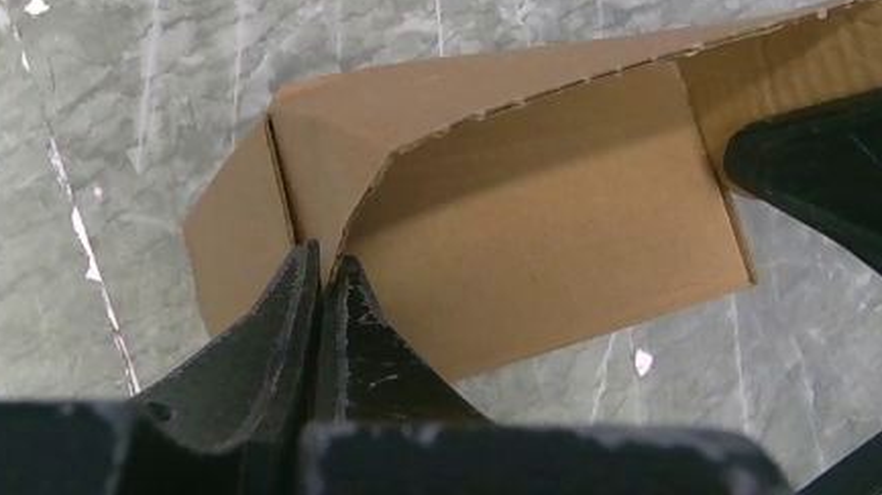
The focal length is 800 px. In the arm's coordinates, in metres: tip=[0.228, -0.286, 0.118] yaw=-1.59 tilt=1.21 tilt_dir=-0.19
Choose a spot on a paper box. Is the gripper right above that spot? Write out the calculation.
Paper box: pixel (530, 212)
Spot straight below the gripper: (208, 325)
Error right in the image: about 0.047 m
Error up in the image: about 0.016 m
Image right, in the arm's axes = (cos(yaw), sin(yaw)) = (cos(-1.59), sin(-1.59)) = (-0.019, -1.000)
Image up, in the arm's axes = (-sin(yaw), cos(yaw)) = (1.000, -0.019)
Move = error right * image right + error up * image up = 0.047 * (-0.019, -1.000) + 0.016 * (1.000, -0.019) = (0.015, -0.047) m
Target = tip + move = (0.228, -0.286) + (0.015, -0.047) = (0.243, -0.333) m
Length of the move = sqrt(0.015^2 + (-0.047)^2) = 0.049 m
Lined up (within 0.02 m)? 0.049 >= 0.02, so no
